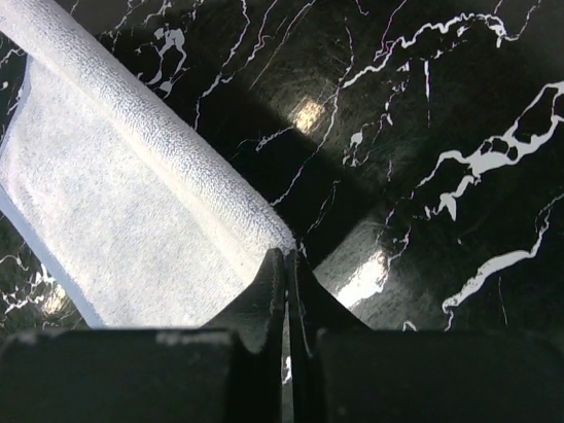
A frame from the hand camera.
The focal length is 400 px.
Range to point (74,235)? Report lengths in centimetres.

30.9 cm

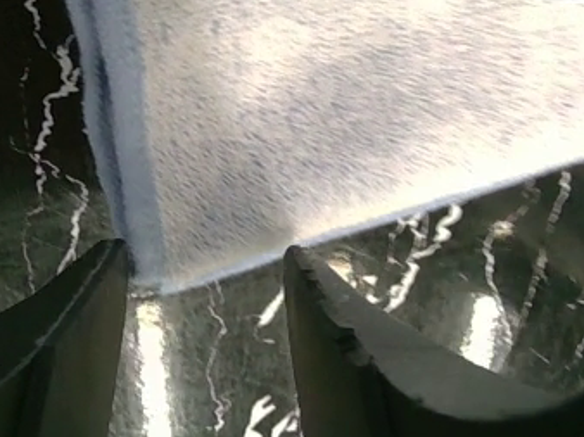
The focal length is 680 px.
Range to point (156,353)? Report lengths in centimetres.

19.7 cm

